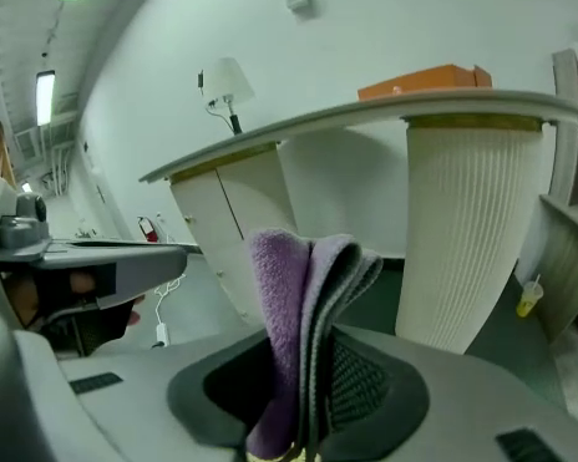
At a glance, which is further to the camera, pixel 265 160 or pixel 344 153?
pixel 344 153

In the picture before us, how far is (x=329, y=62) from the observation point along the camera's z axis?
1.904 ft

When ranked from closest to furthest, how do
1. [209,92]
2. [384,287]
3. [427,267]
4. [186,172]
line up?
[427,267] → [186,172] → [209,92] → [384,287]

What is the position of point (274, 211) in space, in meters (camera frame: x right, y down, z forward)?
(-0.046, -0.063, 0.597)

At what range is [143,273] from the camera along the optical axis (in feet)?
0.350

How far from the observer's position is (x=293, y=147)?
32.33 inches

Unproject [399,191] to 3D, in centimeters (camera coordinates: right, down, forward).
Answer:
(46.4, -16.9, 71.1)

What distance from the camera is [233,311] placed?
958mm

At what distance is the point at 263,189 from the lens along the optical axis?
55.0cm

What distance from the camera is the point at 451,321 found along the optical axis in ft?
1.116

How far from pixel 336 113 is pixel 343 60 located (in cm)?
59.6

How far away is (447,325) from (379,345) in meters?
0.491

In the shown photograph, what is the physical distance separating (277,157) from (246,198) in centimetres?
19.0

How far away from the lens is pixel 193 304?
1077mm

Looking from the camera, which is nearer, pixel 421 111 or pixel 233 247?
pixel 421 111

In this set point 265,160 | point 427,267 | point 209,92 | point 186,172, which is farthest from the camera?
point 209,92

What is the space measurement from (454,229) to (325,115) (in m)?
0.295

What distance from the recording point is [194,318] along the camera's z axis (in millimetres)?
966

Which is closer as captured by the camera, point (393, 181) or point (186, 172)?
point (186, 172)

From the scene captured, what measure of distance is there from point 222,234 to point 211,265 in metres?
0.168

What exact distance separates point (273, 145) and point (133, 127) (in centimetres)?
157.5

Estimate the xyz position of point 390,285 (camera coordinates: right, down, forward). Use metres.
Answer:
(0.498, 0.272, 0.833)

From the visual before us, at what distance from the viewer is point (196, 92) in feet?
2.859
